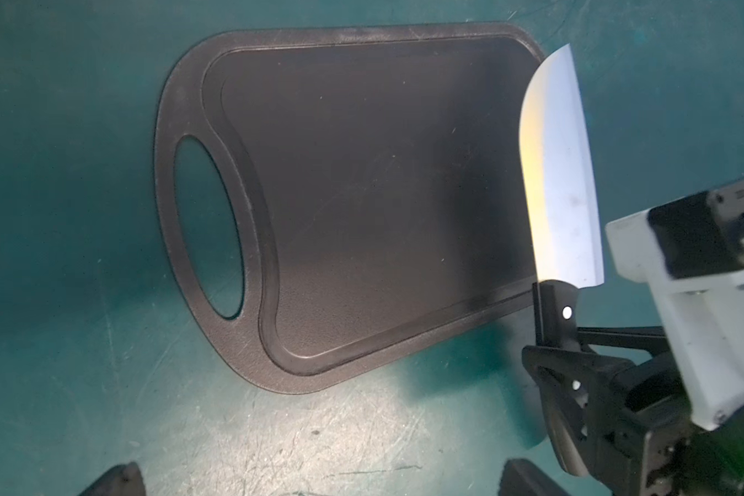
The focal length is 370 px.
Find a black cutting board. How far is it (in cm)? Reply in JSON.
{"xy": [354, 129], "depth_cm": 23.7}
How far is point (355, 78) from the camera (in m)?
0.239
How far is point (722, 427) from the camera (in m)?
0.162
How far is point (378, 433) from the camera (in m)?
0.235
